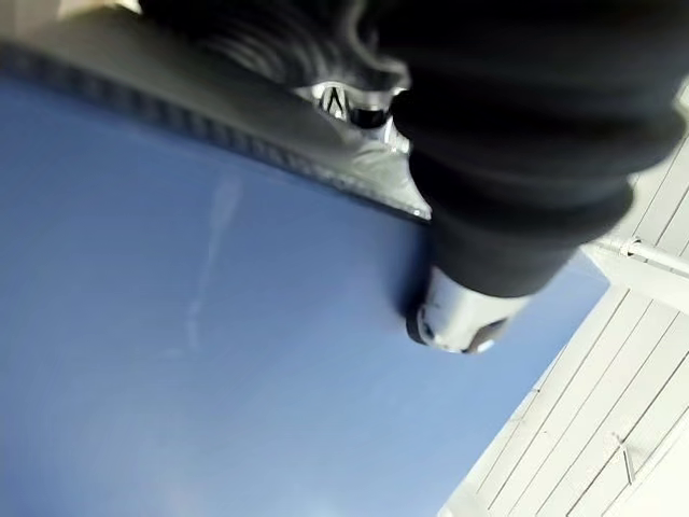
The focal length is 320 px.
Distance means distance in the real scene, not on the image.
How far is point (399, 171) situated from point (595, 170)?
0.059m

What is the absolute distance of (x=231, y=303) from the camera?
0.065 m

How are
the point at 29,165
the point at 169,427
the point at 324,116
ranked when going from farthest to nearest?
the point at 324,116, the point at 169,427, the point at 29,165

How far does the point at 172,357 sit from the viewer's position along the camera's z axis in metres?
0.066

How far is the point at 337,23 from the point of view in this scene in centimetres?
7.8

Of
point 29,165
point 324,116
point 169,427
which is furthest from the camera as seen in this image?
point 324,116

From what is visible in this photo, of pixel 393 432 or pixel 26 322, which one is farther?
pixel 393 432

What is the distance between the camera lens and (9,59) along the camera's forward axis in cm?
4.3

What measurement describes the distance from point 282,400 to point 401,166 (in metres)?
0.074

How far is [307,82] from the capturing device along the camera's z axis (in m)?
0.091

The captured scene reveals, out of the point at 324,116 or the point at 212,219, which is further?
the point at 324,116

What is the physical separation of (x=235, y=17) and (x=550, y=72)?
0.092m

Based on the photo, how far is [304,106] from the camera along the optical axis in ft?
0.303

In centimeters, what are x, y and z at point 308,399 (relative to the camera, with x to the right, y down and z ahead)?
(-1.2, 3.5, 8.6)

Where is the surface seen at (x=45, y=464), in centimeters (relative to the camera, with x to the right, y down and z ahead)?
(-6.4, 4.2, 6.7)

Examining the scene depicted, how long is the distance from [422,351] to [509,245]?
0.170ft

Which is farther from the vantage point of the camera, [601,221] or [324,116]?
[324,116]

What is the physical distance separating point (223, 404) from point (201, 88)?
6.9 cm

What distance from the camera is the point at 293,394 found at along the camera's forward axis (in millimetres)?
83

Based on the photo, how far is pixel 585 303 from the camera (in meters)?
0.120

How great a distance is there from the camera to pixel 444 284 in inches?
2.61

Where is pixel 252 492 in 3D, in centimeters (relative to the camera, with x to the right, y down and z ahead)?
(-3.1, 7.0, 10.0)

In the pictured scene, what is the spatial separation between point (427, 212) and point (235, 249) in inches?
1.69
